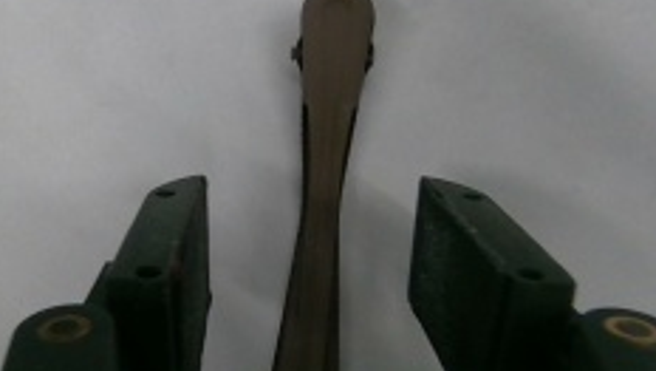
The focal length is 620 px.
1. Find the depth of the slim brown hair clip @ (320,185).
A: 7.2cm
B: 11.6cm
B
2. need distance the slim brown hair clip @ (320,185) to the spot at pixel (555,55)
A: 8.9cm
B: 4.9cm
B
3. camera to the spot at pixel (544,295) longer than camera to the spot at pixel (38,281)?
A: No
B: Yes
A
4. Need depth of the spot at pixel (555,55) from the camera.
A: 11.8cm
B: 16.6cm
C: 8.4cm
D: 6.0cm
A
5. What's the as-the-crow-flies distance from the spot at pixel (38,281) to the spot at pixel (371,15)?
A: 8.2cm
B: 5.3cm
C: 2.2cm
D: 3.4cm
A
6. How far is the spot at pixel (346,137) from where the picture was taken?
A: 96.8cm
B: 23.4cm
C: 47.6cm
D: 11.5cm
D
7. Let me know whether the spot at pixel (371,15) is farther from the camera than 27cm.
A: No
B: Yes
A
8. Length of the straight line joining the spot at pixel (422,151) and the spot at pixel (575,168)?
A: 2.9cm
B: 1.4cm
A
